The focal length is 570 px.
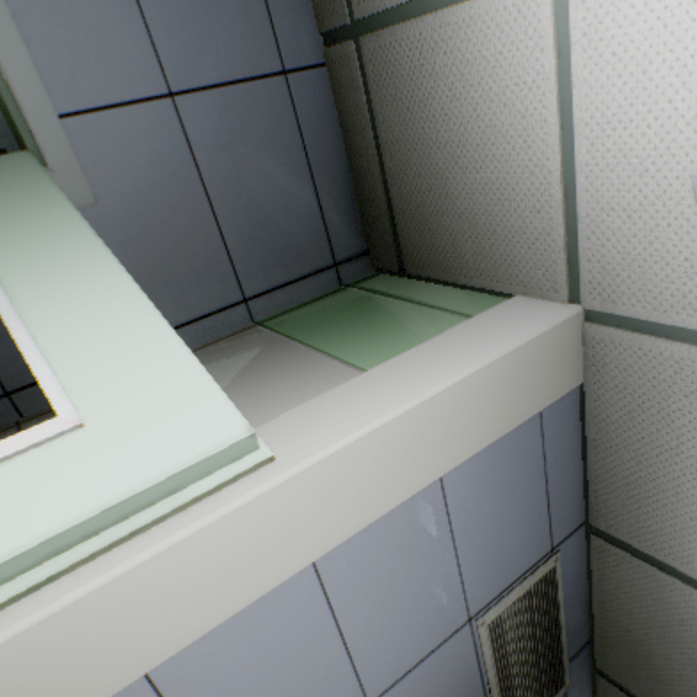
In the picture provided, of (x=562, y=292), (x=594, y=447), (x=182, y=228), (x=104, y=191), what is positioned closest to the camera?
(x=562, y=292)

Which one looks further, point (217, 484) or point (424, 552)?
point (424, 552)

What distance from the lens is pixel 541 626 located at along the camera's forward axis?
232cm

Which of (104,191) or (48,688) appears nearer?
(48,688)

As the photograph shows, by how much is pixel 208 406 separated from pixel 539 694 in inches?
89.8

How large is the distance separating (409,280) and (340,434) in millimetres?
1363

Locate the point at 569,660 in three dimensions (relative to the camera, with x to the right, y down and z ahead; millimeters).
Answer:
(1111, 1567, 2569)

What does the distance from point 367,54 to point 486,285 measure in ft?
3.30

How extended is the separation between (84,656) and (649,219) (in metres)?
1.82

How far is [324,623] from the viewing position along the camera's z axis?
1.65 metres

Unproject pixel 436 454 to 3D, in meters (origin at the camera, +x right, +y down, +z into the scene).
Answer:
(0.28, 0.33, 1.70)

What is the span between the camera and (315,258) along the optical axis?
2812mm

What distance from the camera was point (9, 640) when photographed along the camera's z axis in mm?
1168

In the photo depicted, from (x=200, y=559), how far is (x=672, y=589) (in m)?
1.82

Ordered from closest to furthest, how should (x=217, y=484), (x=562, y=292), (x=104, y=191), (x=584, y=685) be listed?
1. (x=217, y=484)
2. (x=562, y=292)
3. (x=104, y=191)
4. (x=584, y=685)

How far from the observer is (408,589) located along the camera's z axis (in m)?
1.82

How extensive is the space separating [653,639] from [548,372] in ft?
4.53

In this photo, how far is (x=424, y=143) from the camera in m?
2.31

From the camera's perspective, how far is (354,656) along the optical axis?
68.8 inches

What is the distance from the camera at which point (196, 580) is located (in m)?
1.36

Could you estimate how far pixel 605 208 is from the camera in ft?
5.62

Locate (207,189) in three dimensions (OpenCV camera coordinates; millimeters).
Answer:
(-552, -622, 2496)

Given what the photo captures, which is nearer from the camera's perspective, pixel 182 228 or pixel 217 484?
pixel 217 484
